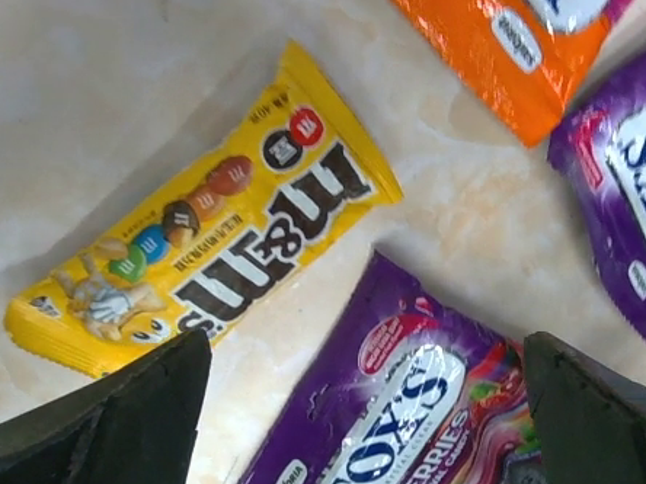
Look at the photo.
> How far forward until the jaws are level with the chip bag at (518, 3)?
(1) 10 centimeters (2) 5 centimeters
(1)
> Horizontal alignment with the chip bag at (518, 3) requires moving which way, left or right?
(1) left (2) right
(2)
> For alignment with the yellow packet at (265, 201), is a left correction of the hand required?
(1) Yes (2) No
(1)
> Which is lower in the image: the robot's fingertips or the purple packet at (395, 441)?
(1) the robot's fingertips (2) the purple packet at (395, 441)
(2)
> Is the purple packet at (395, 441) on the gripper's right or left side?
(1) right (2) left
(1)
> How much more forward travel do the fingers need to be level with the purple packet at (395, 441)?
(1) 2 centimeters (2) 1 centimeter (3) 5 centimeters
(1)
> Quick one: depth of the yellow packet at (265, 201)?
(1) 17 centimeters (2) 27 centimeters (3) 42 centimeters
(1)
